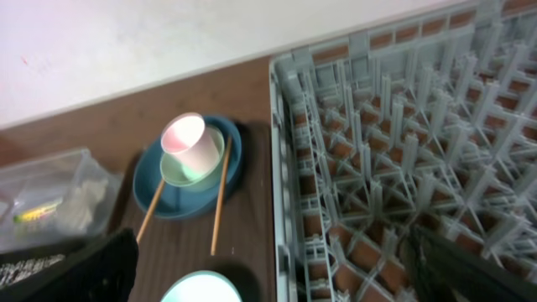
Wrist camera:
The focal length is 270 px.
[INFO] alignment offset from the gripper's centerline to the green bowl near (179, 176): 15cm to the left; 17cm down
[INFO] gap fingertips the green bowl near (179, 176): 41cm
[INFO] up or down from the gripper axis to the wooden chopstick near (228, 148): down
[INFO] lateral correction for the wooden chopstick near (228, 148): 7cm to the left
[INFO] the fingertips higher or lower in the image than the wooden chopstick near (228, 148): lower
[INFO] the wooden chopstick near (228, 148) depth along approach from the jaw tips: 35cm
